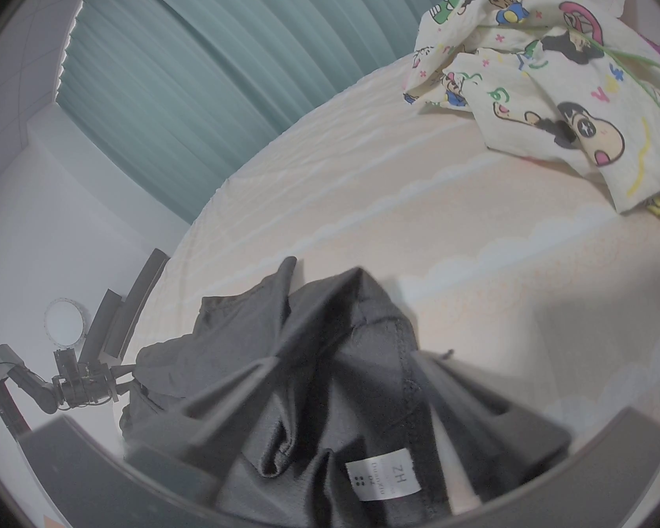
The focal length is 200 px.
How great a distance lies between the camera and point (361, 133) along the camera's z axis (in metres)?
0.269

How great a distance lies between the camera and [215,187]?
179.5 centimetres

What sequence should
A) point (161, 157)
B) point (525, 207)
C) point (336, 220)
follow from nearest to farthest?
point (525, 207) → point (336, 220) → point (161, 157)

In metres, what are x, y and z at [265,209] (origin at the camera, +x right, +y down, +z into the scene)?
(-0.107, -0.088, 0.323)

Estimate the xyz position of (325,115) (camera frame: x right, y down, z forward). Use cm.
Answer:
(-1.9, -46.2, 54.7)

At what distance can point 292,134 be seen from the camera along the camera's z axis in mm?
675

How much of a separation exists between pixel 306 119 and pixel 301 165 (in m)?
0.593

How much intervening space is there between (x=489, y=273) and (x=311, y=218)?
6.62 inches

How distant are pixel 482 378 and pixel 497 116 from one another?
149mm

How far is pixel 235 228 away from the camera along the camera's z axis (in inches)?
14.90

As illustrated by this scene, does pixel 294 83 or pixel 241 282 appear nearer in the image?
pixel 241 282

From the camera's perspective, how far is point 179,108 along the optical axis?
1.104 metres

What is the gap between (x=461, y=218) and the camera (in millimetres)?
104

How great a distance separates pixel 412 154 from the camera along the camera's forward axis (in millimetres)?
167

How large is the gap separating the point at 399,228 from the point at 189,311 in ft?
1.125

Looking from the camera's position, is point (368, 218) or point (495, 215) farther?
point (368, 218)

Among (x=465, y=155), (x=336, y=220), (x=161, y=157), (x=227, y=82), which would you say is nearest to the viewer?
(x=465, y=155)

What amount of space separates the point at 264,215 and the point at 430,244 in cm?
26.2

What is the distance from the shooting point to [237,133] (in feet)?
4.309

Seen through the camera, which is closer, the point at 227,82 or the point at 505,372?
the point at 505,372

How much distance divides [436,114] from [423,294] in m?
0.217

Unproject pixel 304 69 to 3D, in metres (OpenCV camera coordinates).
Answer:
(-0.168, -1.169, 0.924)

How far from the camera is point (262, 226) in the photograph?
28.7cm
